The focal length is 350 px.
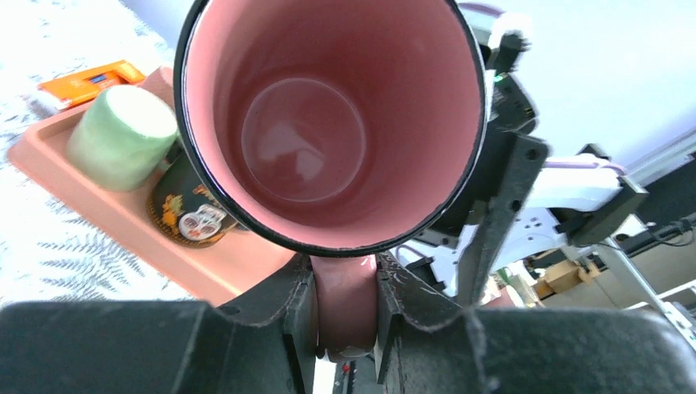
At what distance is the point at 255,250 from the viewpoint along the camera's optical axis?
50.8 cm

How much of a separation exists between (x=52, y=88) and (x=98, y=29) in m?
0.23

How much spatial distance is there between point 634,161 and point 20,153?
41.13 inches

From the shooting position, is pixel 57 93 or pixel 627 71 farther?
pixel 627 71

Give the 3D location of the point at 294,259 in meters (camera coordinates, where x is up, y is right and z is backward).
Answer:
(-0.019, -0.018, -0.115)

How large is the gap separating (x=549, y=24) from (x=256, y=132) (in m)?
0.72

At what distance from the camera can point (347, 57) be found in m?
0.14

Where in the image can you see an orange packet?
[92,78]

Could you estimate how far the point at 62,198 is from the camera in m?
0.36

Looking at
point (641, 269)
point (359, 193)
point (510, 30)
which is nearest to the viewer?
point (359, 193)

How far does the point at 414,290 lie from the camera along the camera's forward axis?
8.8cm

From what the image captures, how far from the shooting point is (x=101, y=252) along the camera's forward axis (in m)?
0.36

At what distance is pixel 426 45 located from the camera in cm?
11.7

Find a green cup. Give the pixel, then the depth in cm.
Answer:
[123, 135], 35.2 cm

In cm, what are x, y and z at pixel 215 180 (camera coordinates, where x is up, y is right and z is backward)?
(0.5, -3.3, -8.7)

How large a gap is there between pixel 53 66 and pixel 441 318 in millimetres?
597

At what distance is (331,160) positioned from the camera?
0.16 m

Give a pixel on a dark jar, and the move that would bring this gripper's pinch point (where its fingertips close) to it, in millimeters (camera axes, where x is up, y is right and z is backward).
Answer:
(185, 215), offset (2, -180, -241)

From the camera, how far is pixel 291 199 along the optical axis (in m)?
0.16
